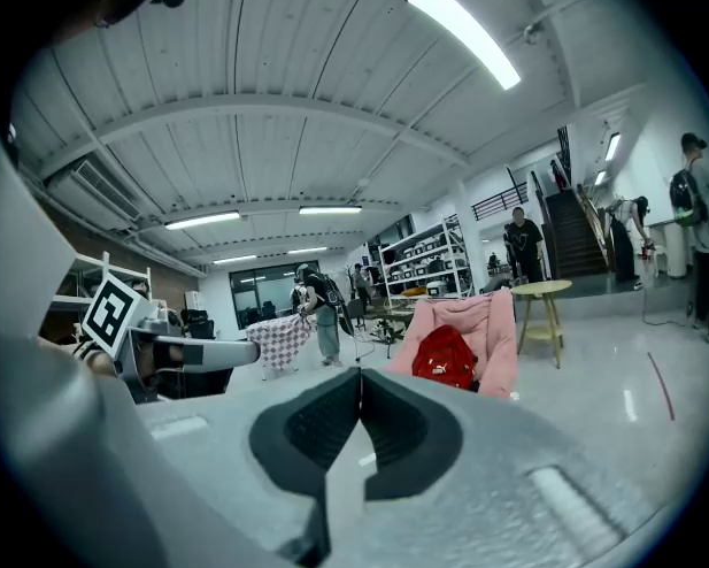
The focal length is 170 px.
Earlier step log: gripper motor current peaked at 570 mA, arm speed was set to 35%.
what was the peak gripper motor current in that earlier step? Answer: The gripper motor current peaked at 570 mA.
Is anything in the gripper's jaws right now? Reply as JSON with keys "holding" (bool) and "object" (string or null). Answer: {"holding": false, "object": null}
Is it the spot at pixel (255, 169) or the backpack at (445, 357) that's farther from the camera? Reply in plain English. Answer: It's the spot at pixel (255, 169).
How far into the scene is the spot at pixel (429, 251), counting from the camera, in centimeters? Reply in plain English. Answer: Depth: 308 cm.
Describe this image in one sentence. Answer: A fisheye gripper-camera view of a busy indoor workspace with several people standing around, a pink chair with a red bag on it, a small round table, storage shelves and a staircase.
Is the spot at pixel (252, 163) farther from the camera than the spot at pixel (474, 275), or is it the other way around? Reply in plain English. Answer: The spot at pixel (474, 275) is the more distant one.
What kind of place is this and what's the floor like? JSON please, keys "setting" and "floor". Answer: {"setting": "large indoor workshop or lab space", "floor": "shiny, light-coloured"}
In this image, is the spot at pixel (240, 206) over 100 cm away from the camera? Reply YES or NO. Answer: YES
